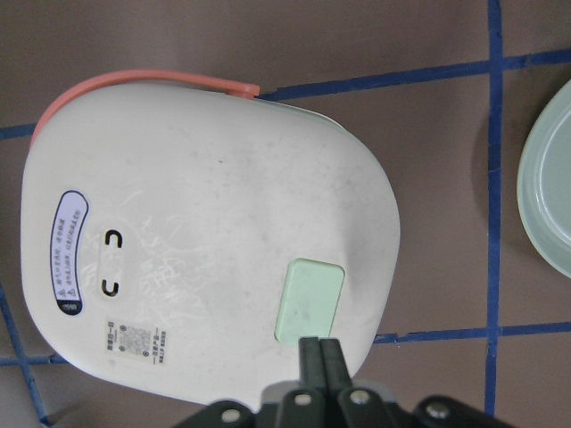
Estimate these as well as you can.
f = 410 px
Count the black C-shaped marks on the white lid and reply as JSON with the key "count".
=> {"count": 2}
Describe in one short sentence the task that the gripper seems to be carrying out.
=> The gripper seems to be reaching for the green button on the white appliance, probably to open its lid.
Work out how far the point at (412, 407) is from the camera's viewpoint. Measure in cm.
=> 41.2 centimetres
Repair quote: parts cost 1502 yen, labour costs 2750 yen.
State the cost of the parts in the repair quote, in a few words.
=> 1502 yen
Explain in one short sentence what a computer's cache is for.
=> A cache keeps frequently used data close at hand so that it can be accessed faster.
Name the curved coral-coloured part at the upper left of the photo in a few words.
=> a carrying handle
